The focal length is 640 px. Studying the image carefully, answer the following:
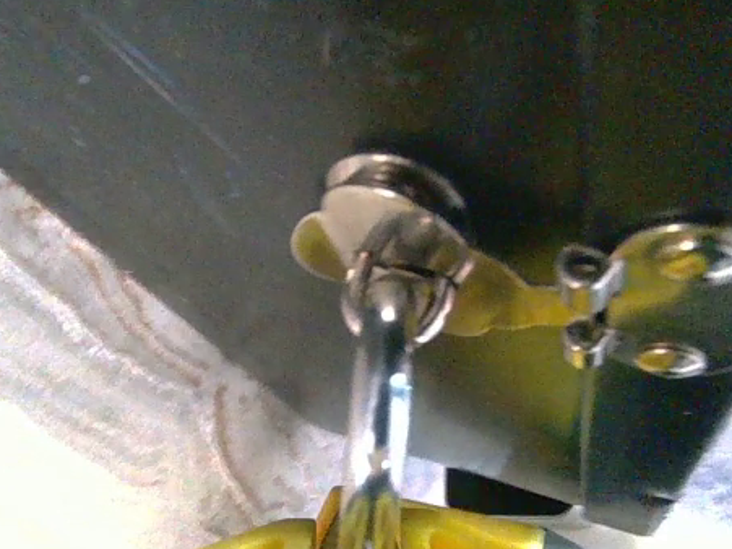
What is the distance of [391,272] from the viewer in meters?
0.07

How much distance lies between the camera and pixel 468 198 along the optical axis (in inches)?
2.48

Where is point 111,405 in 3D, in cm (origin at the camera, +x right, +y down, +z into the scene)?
(-4.2, 2.2, 10.2)

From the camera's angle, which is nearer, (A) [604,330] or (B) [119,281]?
(A) [604,330]

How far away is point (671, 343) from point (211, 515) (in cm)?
10.2

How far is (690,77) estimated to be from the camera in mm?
46

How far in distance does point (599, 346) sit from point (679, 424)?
30 millimetres

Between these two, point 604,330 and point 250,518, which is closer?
point 604,330

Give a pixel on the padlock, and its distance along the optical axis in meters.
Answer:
(378,392), 0.061 meters

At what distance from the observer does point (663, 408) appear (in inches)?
3.49

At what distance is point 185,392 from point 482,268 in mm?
72

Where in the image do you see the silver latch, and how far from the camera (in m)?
(687, 302), 0.063 m

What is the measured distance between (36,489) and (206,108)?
0.07 m

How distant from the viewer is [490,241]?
6.7cm

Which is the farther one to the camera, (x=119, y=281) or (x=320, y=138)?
(x=119, y=281)

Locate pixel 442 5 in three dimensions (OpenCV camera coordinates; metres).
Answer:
(0.005, -0.019, 0.047)

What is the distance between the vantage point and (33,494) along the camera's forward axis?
0.09 metres

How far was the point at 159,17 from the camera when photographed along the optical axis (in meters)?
0.05

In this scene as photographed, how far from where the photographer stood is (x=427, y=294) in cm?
6.7
